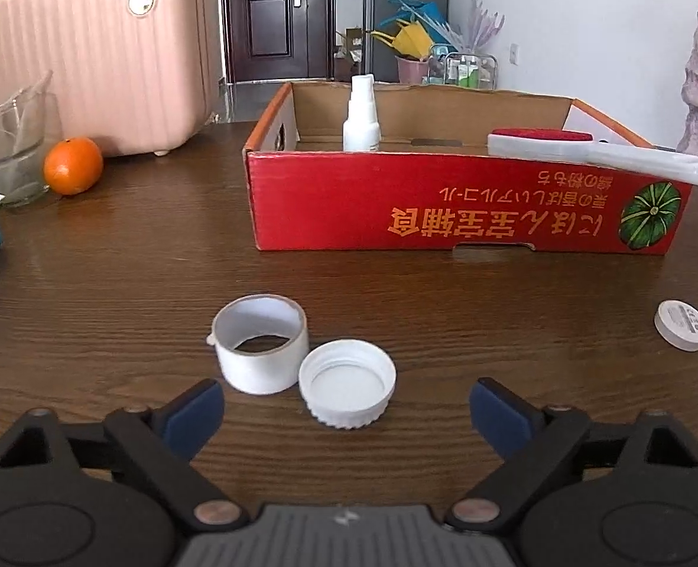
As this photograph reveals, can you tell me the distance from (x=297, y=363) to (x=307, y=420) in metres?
0.026

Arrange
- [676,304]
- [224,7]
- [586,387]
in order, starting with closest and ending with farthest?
[586,387]
[676,304]
[224,7]

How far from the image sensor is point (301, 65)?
4200 mm

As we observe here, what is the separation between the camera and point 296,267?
0.275 metres

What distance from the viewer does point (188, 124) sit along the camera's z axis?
1.381ft

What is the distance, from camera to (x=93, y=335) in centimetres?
22.1

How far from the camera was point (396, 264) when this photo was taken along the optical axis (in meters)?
0.277

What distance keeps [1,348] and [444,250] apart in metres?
0.295

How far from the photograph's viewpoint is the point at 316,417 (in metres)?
0.184

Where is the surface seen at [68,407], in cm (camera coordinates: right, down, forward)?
(-13.7, 6.2, 17.9)

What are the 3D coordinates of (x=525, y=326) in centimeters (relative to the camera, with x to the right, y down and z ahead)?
(9.8, 2.4, 23.1)

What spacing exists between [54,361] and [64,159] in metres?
0.242

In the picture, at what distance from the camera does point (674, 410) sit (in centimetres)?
17.5

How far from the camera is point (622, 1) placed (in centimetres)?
82.6

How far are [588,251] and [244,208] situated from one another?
264 millimetres

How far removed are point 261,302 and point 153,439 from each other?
0.132 metres

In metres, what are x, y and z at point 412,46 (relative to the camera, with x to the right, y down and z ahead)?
(0.364, -1.346, 2.248)

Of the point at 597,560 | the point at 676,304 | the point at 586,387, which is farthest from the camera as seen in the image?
the point at 676,304

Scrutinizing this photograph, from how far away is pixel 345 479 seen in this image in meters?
0.161

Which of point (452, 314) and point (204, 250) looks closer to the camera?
point (452, 314)

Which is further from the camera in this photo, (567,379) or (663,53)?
(663,53)

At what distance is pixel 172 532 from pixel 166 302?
21.1 centimetres

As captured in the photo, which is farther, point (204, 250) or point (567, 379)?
point (204, 250)
